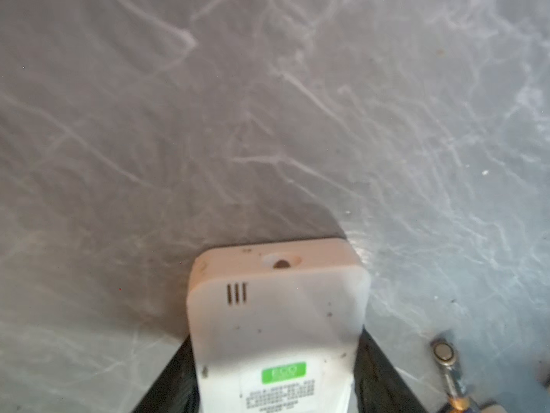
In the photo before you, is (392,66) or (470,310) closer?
(392,66)

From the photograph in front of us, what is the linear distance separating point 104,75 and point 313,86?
0.051 metres

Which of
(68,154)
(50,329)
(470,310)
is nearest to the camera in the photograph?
(68,154)

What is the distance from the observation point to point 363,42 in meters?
0.066

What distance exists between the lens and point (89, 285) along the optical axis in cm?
8.3

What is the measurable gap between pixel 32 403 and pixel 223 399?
0.255 feet

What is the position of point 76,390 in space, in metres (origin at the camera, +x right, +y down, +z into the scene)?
(-0.075, 0.065, 0.101)

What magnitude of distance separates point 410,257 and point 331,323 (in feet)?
0.140

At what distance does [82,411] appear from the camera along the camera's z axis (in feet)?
0.349

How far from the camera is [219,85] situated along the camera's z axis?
65mm

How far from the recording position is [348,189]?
3.26 inches

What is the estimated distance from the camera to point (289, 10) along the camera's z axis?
6.1cm

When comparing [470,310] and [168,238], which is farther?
[470,310]

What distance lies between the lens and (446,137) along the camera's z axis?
81mm

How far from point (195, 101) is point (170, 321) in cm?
7.1

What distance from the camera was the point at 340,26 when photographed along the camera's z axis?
0.064 metres

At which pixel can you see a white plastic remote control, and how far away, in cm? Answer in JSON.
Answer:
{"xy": [274, 333], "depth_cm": 7.7}

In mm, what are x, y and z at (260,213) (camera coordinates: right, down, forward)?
(-5, 2, 82)
